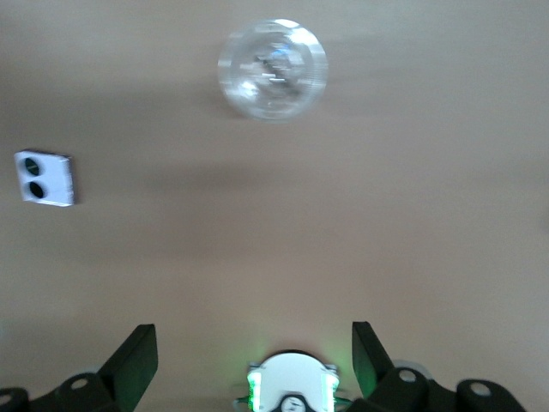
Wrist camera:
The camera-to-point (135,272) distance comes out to 62 centimetres.
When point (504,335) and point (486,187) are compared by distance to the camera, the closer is point (486,187).
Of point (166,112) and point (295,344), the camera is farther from point (295,344).
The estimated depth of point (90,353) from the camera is 72 centimetres.
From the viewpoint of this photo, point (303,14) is 43 centimetres away.
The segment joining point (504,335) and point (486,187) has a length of 32 centimetres.
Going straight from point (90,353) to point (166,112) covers 57 centimetres.
